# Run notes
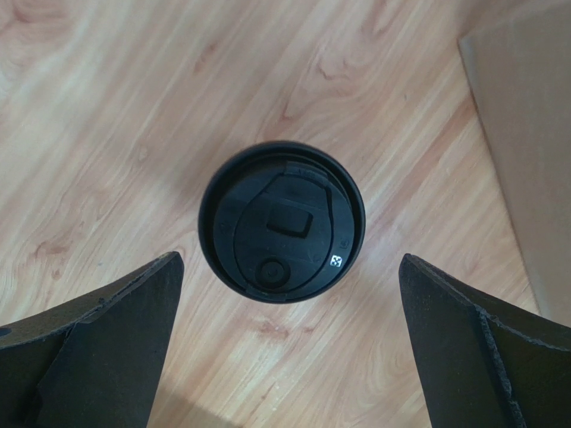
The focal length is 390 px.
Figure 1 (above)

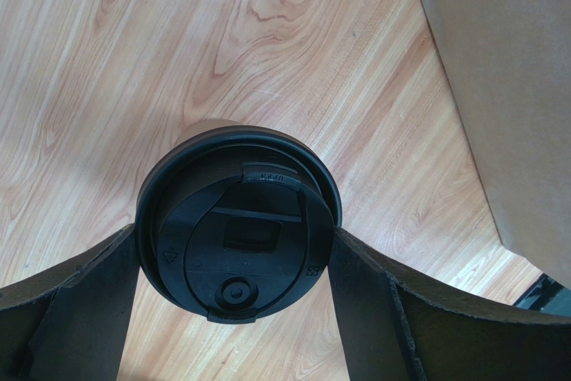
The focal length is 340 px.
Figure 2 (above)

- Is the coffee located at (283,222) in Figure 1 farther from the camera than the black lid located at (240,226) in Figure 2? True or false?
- true
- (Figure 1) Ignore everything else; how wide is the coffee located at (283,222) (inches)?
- 3.4 inches
